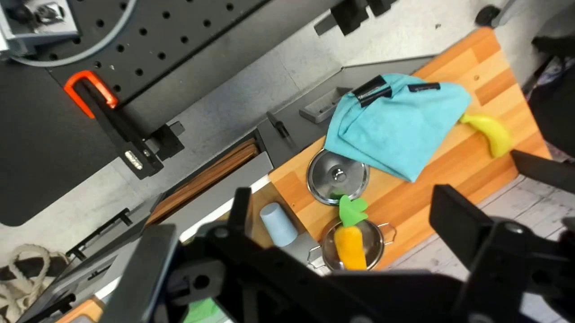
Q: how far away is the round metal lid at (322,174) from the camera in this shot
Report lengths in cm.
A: Around 49.6 cm.
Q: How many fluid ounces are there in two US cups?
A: 16 fluid ounces
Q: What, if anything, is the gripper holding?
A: The gripper does not appear to be holding anything.
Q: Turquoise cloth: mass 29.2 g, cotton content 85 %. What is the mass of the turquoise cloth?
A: The mass of the turquoise cloth is 29.2 g.
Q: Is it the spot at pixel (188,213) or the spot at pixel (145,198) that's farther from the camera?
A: The spot at pixel (145,198).
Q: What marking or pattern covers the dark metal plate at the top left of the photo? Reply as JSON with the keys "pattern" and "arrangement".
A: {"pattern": "small round holes", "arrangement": "regular grid"}
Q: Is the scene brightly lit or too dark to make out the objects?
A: Brightly lit
